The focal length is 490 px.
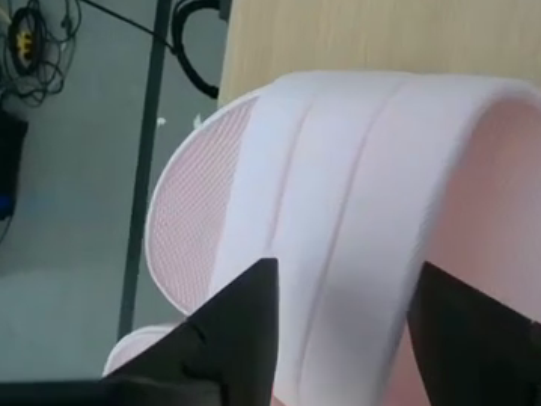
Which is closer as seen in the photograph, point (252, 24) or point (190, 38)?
point (252, 24)

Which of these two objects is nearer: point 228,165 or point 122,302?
point 228,165

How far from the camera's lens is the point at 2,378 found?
2.32 m

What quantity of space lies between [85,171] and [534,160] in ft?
6.53

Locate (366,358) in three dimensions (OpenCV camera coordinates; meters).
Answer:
(0.020, 0.032, 0.099)

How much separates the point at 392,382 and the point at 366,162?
0.155 ft

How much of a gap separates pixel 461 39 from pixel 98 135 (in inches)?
74.12

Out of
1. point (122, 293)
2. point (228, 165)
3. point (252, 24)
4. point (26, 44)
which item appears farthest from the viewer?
point (26, 44)

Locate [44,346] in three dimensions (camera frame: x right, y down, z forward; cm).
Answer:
(-95.2, 60.6, 212.0)

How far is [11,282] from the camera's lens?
2255 millimetres

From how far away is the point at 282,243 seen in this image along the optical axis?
12.2 centimetres

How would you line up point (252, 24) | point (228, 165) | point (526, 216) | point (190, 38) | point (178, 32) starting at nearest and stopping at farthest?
1. point (526, 216)
2. point (228, 165)
3. point (252, 24)
4. point (178, 32)
5. point (190, 38)

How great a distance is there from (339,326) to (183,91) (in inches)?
62.88

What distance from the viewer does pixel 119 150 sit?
1.81 metres

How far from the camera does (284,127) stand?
129 millimetres

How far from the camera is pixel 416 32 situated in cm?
15.7

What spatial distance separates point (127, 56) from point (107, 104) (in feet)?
0.64

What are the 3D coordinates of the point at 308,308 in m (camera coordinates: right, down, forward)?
(0.009, 0.024, 0.112)

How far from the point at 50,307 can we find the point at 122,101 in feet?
3.05

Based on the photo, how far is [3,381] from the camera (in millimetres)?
2310

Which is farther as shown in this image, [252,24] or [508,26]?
[252,24]

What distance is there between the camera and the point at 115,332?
1850 millimetres

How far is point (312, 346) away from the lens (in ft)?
0.36
